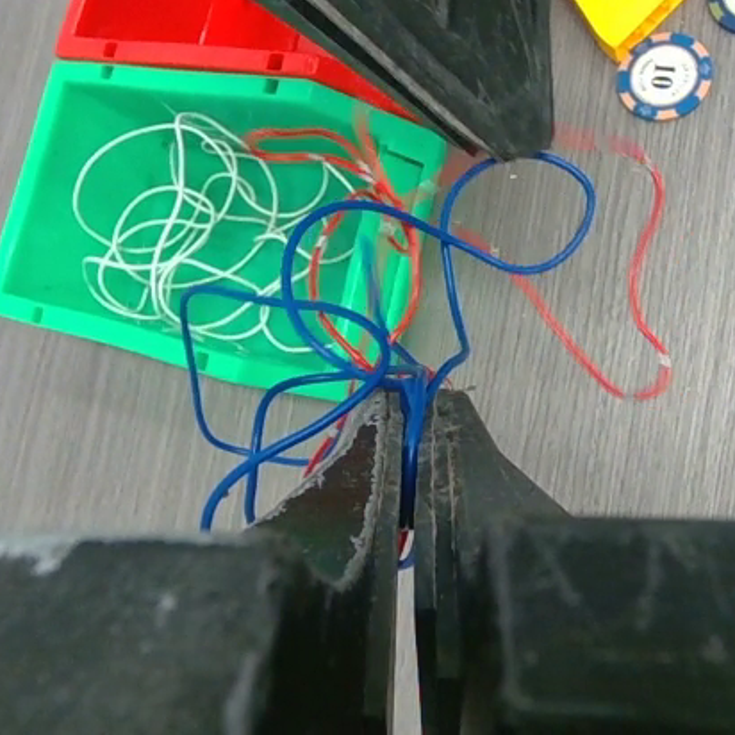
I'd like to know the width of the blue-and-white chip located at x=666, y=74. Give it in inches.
1.6 in
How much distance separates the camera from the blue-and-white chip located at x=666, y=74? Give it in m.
0.331 m
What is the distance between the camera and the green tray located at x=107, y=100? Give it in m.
0.359 m
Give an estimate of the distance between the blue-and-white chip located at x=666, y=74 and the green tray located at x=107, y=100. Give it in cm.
25.4 cm
